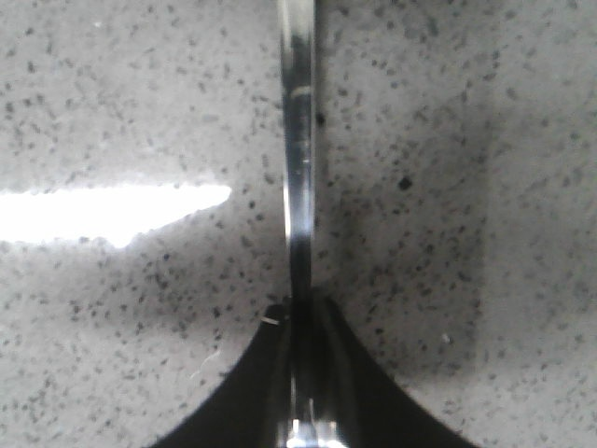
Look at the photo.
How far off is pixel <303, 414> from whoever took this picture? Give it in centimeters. about 12.6 centimeters
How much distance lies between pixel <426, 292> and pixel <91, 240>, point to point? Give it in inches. about 3.5 inches
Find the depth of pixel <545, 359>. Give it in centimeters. about 13.1 centimeters
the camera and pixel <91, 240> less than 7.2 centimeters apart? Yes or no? no
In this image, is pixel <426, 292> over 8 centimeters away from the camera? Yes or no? yes
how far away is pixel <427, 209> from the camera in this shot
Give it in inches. about 4.7 inches
